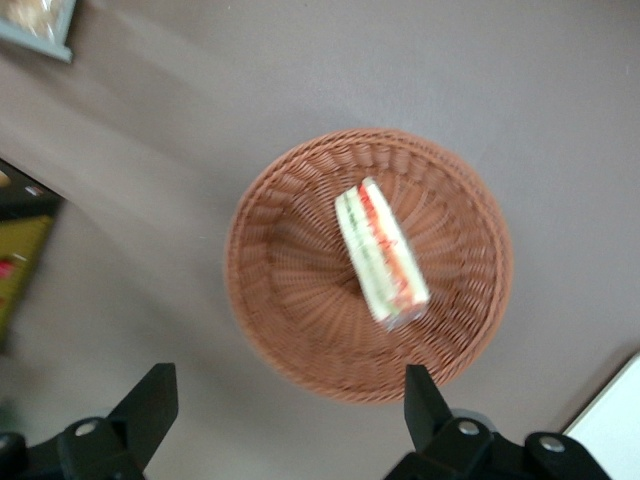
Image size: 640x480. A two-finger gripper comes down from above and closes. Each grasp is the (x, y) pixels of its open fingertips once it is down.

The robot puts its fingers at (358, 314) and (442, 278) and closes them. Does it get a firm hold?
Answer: Yes

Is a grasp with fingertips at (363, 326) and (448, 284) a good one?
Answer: Yes

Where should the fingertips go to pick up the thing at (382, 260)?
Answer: [[346, 300], [430, 244]]

